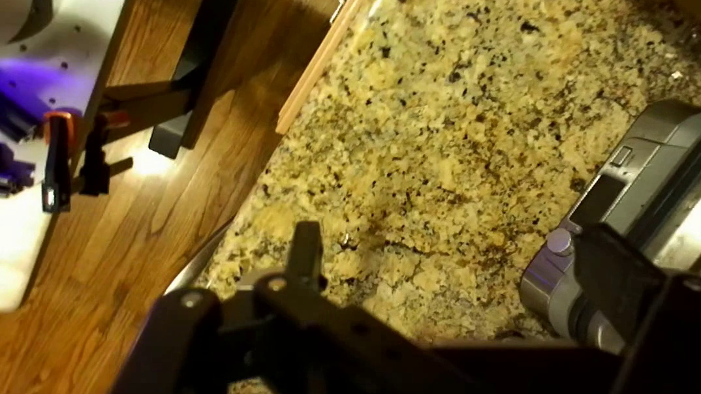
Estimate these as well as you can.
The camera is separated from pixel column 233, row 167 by 148.1cm.
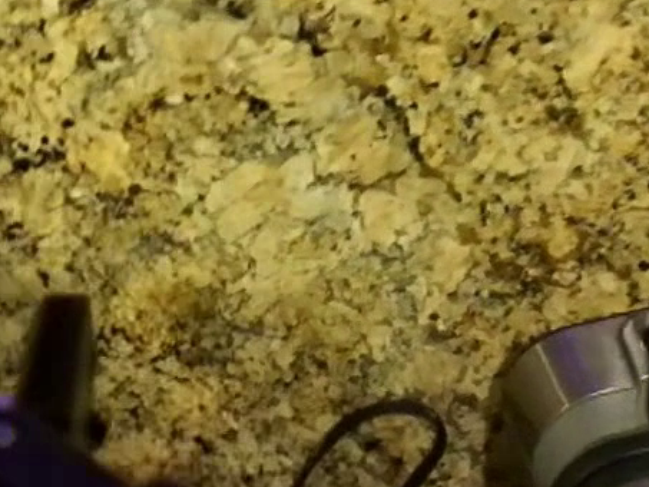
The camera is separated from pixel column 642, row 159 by 59.1cm.
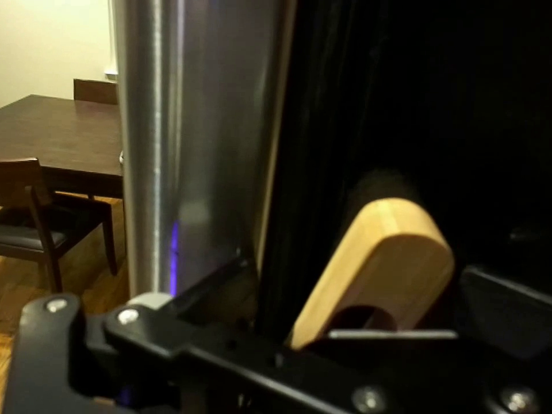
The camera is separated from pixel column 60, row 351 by 8.7cm.
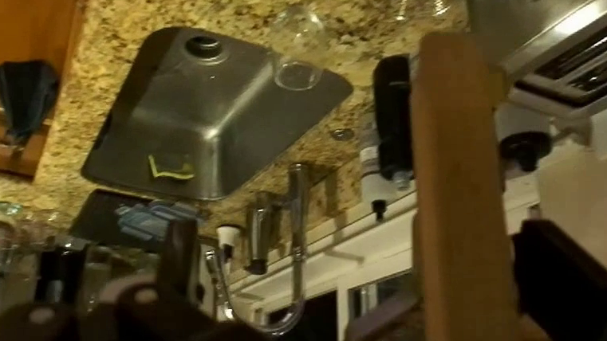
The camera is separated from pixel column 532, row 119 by 81.2cm.
